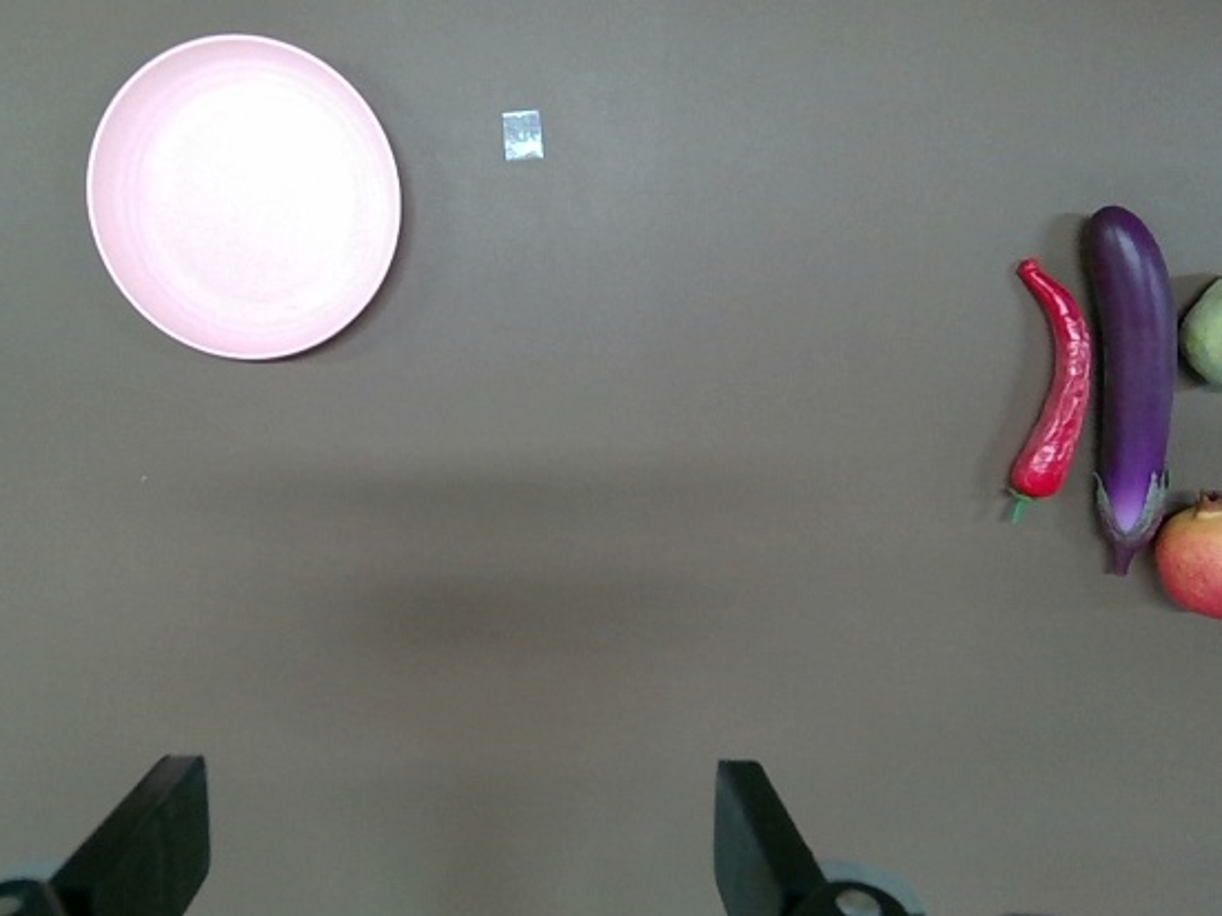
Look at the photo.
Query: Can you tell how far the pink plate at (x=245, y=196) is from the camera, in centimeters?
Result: 55.6
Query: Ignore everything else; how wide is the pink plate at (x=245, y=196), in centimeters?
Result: 19.9
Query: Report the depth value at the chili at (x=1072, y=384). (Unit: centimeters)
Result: 56.5
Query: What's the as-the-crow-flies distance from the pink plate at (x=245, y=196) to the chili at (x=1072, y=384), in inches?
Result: 22.0
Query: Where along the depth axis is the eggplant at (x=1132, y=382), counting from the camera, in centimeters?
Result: 55.6
